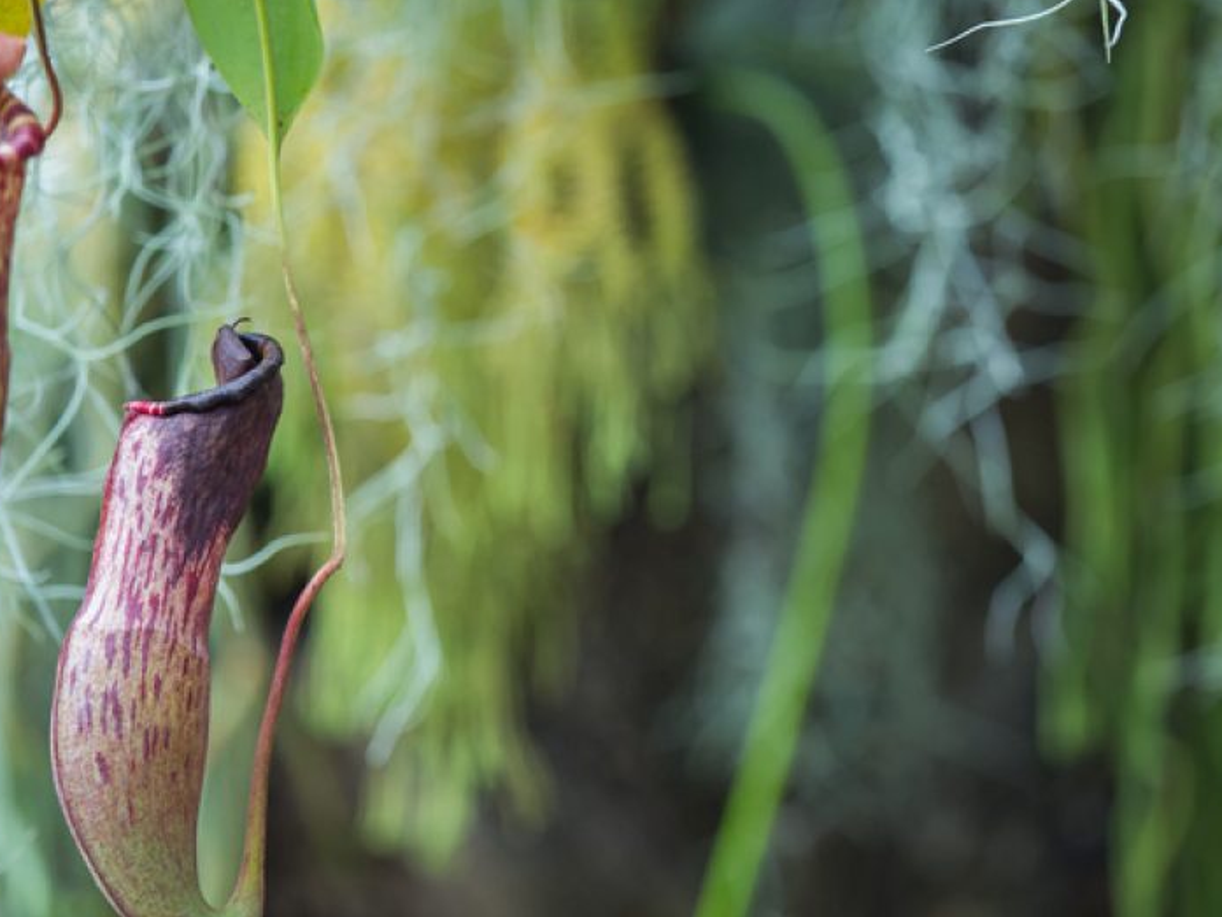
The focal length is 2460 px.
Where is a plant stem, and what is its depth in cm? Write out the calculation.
Position in the image: (328, 561)
Edge pixels: (258, 877), (272, 90)
Span in pixels = sqrt((272 - 258)^2 + (877 - 90)^2) = 787 px
Real span: about 18.2 cm
Depth = focal length * real span / span in pixels = 2460 * 18.2 / 787 = 56.9 cm
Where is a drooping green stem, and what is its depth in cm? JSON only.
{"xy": [42, 42], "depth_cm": 55.8}
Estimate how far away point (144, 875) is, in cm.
54.8
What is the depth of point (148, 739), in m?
0.552
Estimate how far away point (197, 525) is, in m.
0.577
